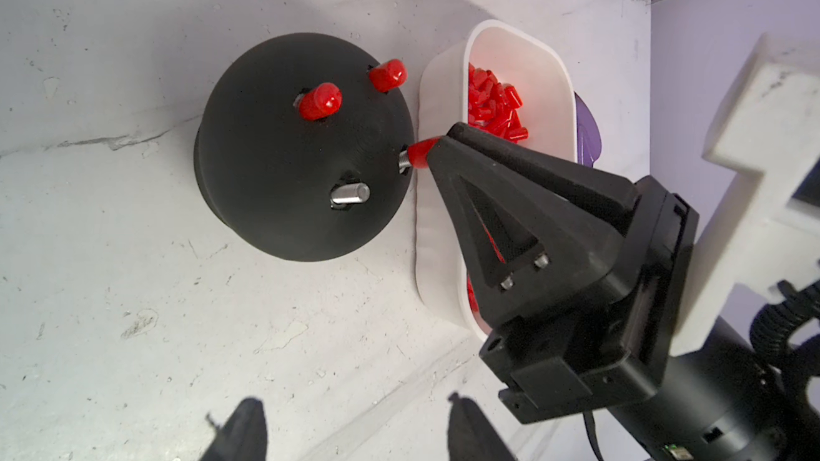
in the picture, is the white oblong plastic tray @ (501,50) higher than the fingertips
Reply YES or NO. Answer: YES
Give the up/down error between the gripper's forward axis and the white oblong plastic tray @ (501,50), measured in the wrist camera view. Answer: 1.5cm up
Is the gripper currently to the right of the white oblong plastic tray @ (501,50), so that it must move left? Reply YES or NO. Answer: NO
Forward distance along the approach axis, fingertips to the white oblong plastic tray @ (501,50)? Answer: 33.8cm
